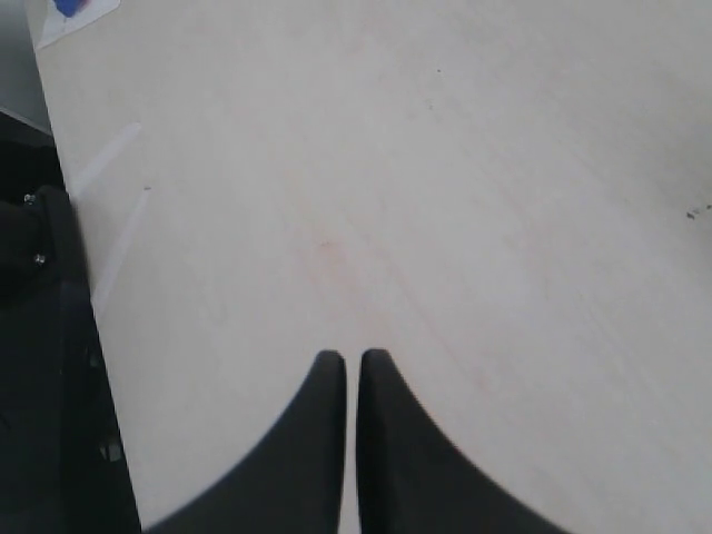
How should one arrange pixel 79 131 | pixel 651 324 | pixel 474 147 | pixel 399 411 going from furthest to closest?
1. pixel 79 131
2. pixel 474 147
3. pixel 651 324
4. pixel 399 411

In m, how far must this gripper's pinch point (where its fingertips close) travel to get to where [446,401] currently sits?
0.190

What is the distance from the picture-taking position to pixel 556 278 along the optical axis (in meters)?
0.288

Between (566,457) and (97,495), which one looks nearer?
(566,457)

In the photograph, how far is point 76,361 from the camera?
0.460m

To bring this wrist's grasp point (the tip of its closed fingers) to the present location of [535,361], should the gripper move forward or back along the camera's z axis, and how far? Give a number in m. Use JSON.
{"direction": "forward", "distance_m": 0.160}

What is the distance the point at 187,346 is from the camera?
40.2 cm

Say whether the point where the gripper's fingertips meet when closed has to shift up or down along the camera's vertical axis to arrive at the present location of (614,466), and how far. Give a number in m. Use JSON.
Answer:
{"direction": "down", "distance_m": 0.069}

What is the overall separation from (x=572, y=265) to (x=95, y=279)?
1.280 ft

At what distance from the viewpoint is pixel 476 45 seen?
0.358 m

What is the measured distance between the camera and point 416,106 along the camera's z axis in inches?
14.43

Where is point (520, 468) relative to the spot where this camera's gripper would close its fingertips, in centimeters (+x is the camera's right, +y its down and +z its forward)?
(8.1, 7.8, 14.8)

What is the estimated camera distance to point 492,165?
1.070 feet

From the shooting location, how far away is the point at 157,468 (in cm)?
38.1

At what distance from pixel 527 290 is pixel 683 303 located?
70 millimetres

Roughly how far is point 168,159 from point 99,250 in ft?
0.336

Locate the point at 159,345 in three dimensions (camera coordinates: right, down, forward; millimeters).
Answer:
(-147, 77, 416)

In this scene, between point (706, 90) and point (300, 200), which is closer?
point (706, 90)

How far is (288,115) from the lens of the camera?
16.71 inches

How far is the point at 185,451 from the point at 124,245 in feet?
0.627

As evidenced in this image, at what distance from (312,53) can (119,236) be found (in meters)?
0.228

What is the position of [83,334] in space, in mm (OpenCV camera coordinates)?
(-228, 77, 467)

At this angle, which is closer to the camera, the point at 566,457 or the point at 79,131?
the point at 566,457

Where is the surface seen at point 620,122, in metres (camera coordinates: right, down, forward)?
(0.143, -0.065, 0.297)

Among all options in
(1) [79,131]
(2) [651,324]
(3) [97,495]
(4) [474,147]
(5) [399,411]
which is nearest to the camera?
(5) [399,411]

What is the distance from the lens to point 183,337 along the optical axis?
0.407 m
